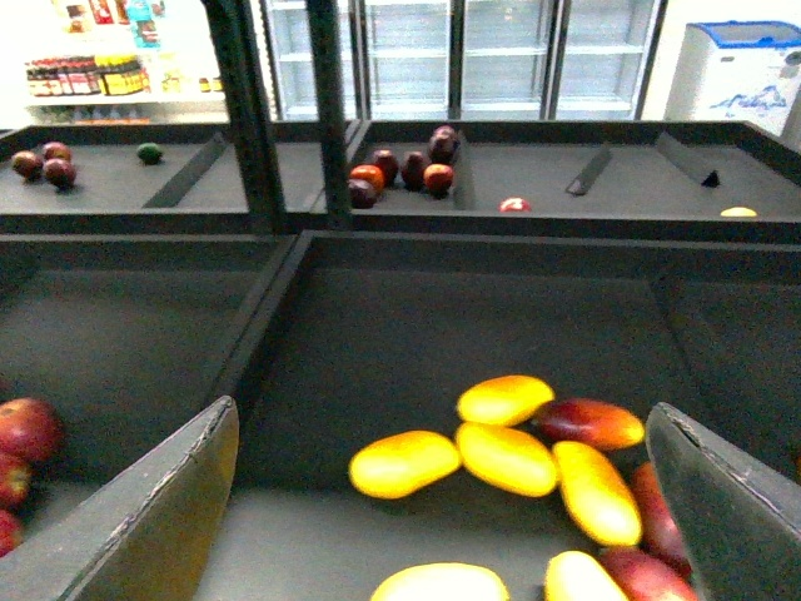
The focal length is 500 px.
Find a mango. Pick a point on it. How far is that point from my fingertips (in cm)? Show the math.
Where the fingertips would meet: pixel (440, 418), depth ≈ 10.0 cm
Mango: pixel (404, 462), depth ≈ 53.4 cm
Forward = object depth − fingertip depth = 53.4 − 10.0 = 43.4 cm
Right of the fingertips ≈ -0.4 cm
Down from the fingertips ≈ 14.5 cm
Distance = √(forward² + right² + down²) = √(43.4² + (-0.4)² + 14.5²) = 45.8 cm
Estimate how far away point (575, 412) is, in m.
0.578
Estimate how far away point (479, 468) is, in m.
0.544
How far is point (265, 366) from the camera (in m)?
0.724
